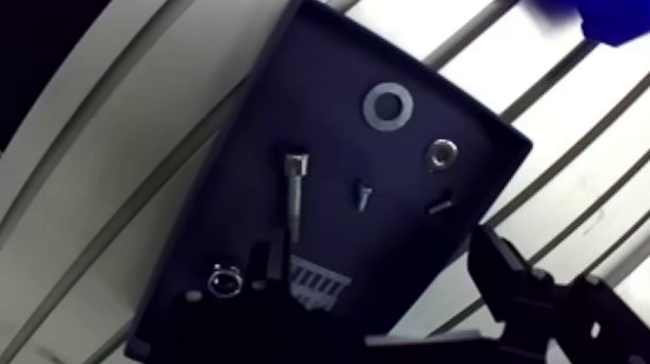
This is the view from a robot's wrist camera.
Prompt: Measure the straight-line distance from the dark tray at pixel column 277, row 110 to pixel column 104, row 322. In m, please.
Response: ~0.175 metres

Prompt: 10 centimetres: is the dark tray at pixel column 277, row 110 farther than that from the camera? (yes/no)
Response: yes

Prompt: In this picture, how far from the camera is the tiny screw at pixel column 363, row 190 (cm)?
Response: ~21.6 centimetres

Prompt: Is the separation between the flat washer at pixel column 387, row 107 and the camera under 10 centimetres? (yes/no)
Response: no

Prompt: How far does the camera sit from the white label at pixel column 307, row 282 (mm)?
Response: ~244 millimetres

